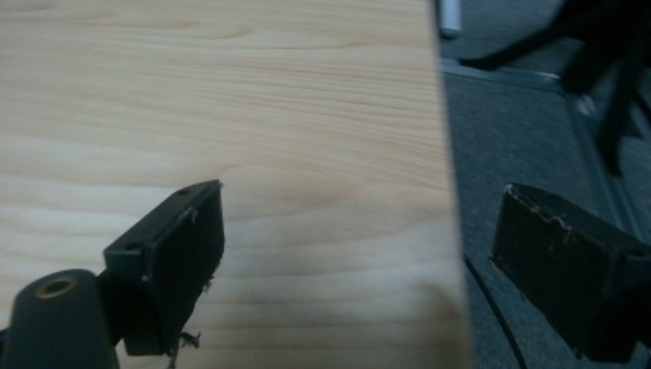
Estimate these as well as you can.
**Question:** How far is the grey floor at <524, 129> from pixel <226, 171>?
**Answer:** ~97 cm

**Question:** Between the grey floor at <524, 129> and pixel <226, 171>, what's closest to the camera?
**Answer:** Pixel <226, 171>

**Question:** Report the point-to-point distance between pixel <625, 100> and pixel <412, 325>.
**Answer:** ~101 cm

